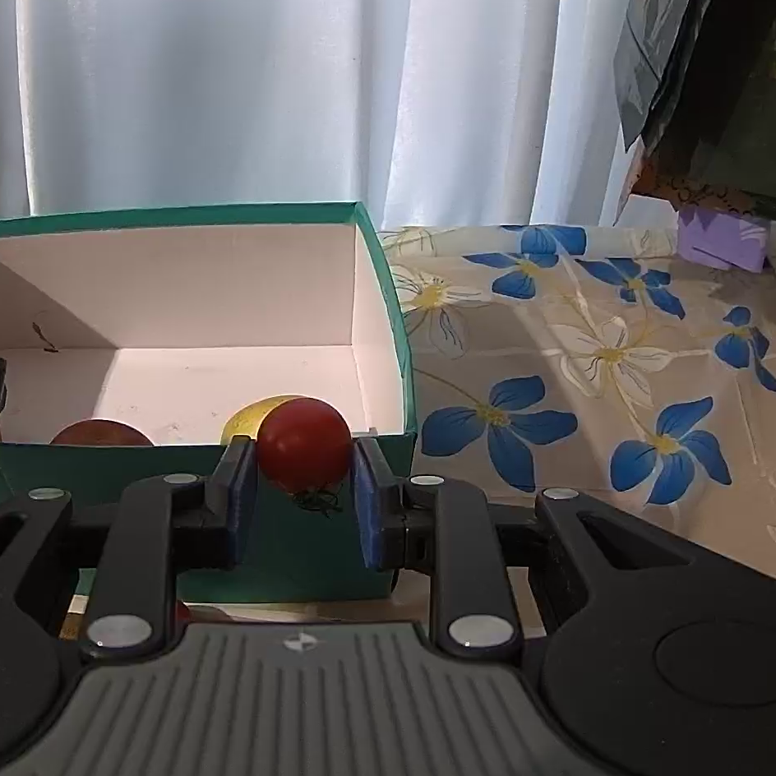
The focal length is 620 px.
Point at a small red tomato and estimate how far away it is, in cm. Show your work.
Pixel: (304, 440)
Endpoints: (294, 399), (312, 491)
Apparent size = sqrt((312 - 294)**2 + (491 - 399)**2) = 94 px
Actual size ~ 2.2 cm
Depth = focal length * actual size / apparent size = 620 * 2.2 / 94 = 14.5 cm
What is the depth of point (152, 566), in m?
0.068
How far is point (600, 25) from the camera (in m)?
0.471
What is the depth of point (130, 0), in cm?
45.0
